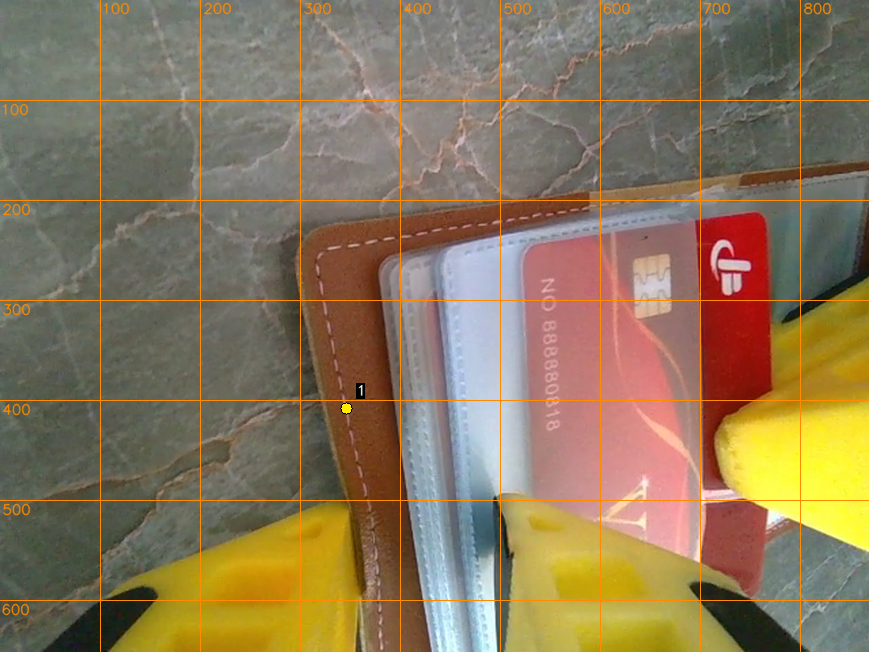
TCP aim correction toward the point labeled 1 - 1.4 cm to the left; 2.3 cm up.
